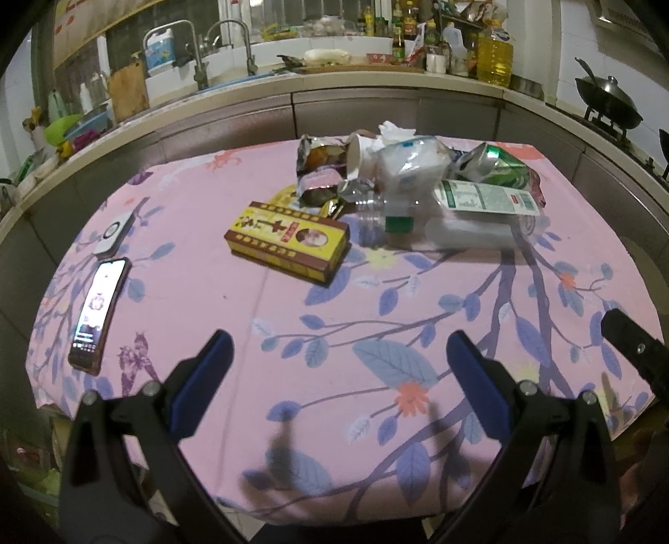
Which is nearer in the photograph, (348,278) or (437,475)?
(437,475)

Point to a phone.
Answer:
(98,314)

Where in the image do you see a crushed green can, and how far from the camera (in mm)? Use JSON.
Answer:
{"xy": [498, 165], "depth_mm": 216}

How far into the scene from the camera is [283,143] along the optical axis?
1.607ft

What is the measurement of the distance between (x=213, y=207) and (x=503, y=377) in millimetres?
379

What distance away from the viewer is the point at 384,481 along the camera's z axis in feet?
0.43

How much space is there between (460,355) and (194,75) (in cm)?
108.9

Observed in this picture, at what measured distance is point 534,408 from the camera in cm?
5.3

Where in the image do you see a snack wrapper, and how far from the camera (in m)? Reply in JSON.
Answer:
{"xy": [318, 161], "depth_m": 0.313}

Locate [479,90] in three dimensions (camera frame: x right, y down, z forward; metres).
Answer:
(0.478, -0.593, 0.629)

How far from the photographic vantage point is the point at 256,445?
0.488ft

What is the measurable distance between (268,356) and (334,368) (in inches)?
2.14

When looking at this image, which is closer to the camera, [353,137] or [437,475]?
[437,475]

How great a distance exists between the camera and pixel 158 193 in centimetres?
39.9

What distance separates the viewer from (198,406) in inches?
2.84

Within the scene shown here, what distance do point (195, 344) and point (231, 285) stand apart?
0.07 m

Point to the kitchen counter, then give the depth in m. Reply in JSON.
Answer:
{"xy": [376, 80], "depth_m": 0.565}

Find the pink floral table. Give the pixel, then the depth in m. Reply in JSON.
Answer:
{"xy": [201, 293], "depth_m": 0.238}

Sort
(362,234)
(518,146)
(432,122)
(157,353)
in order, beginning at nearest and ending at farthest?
(157,353) < (362,234) < (518,146) < (432,122)

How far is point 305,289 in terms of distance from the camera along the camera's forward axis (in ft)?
0.77

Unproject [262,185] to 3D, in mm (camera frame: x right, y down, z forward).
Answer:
(-115, -120, 365)

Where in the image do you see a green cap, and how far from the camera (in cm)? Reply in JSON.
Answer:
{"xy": [399, 224], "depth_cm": 23.6}

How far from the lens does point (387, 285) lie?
0.23m
